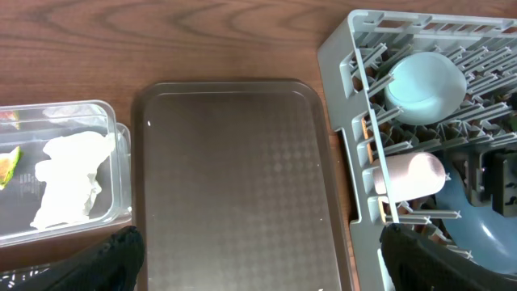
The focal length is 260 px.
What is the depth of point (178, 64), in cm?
42.2
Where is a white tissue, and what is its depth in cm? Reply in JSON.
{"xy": [77, 152], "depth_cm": 32.7}
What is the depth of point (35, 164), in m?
0.331
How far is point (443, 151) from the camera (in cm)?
44.6
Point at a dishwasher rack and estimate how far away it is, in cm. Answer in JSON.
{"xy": [377, 36], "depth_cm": 46.1}
